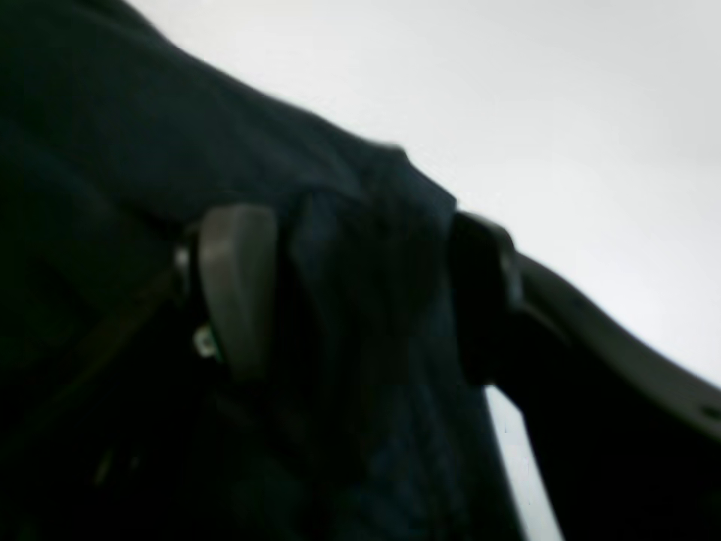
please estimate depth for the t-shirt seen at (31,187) about 110 millimeters
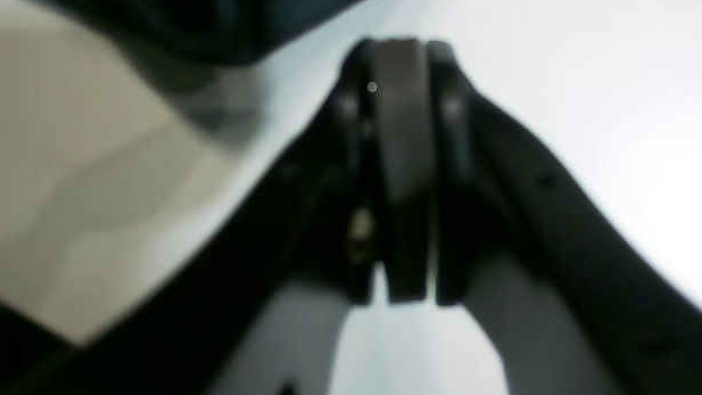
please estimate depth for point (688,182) about 158 millimeters
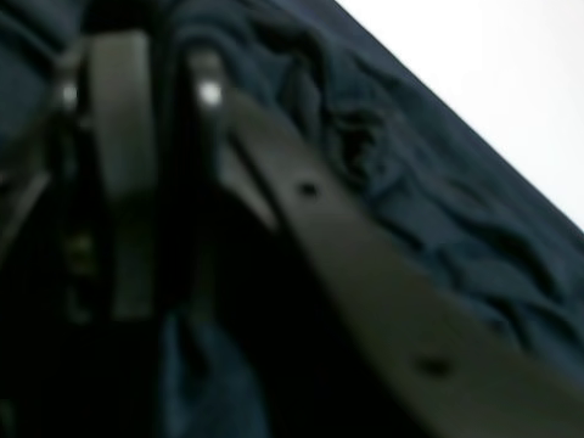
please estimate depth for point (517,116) about 424 millimeters
